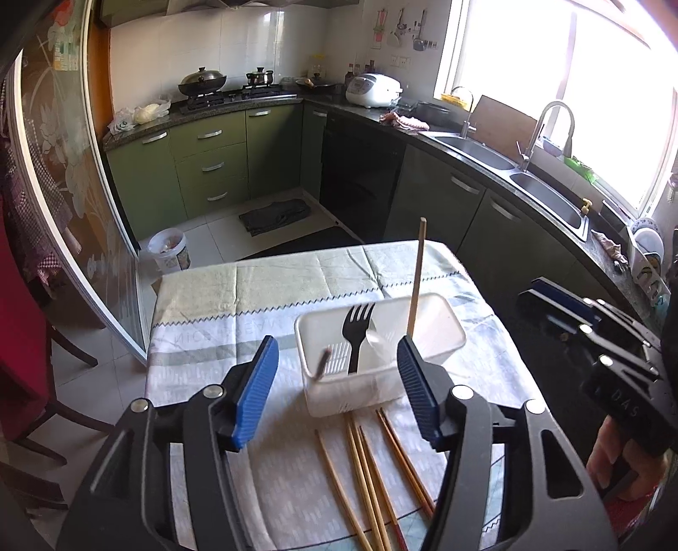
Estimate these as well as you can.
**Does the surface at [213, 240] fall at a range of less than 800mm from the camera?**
No

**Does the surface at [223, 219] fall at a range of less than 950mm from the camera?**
No

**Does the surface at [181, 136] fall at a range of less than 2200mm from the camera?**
Yes

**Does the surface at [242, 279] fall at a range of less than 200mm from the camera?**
No

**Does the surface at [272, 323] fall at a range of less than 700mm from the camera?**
Yes

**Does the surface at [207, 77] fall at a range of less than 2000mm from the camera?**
Yes

